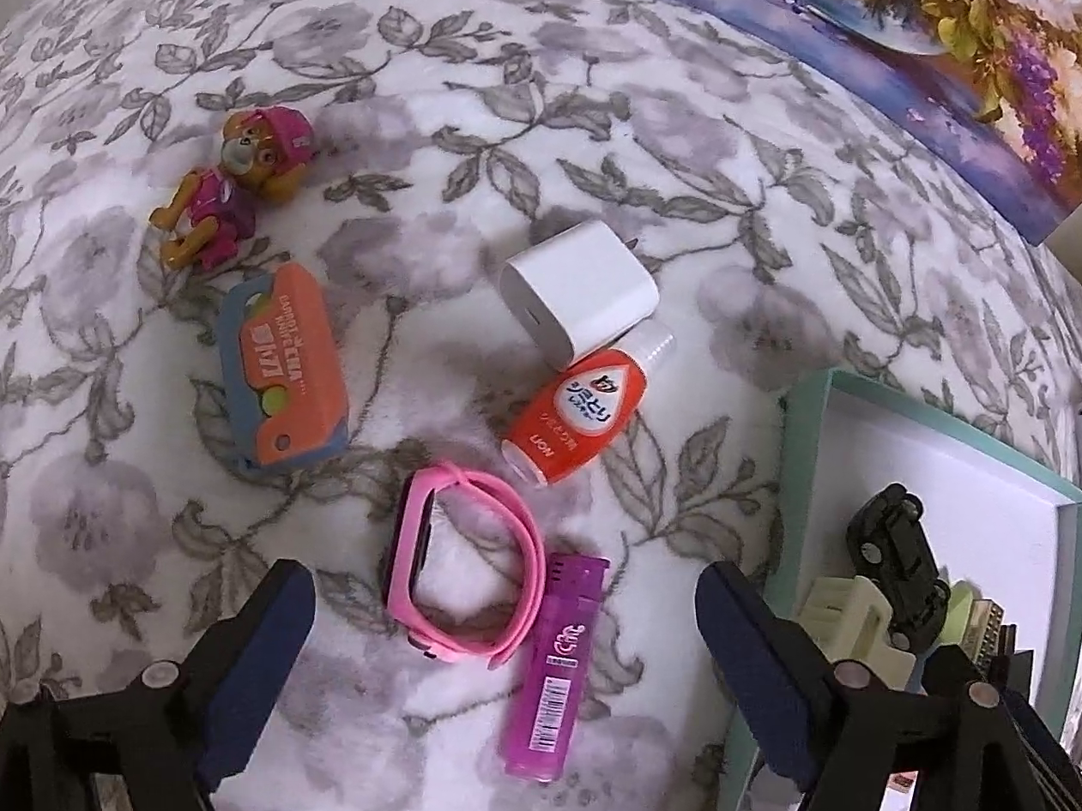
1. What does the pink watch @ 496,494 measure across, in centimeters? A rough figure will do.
5 centimeters.
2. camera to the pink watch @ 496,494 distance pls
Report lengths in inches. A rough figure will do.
6 inches.
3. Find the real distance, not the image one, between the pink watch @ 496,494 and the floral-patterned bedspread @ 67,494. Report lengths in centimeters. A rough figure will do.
17 centimeters.
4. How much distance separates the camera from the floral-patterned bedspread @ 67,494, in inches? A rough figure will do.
6 inches.
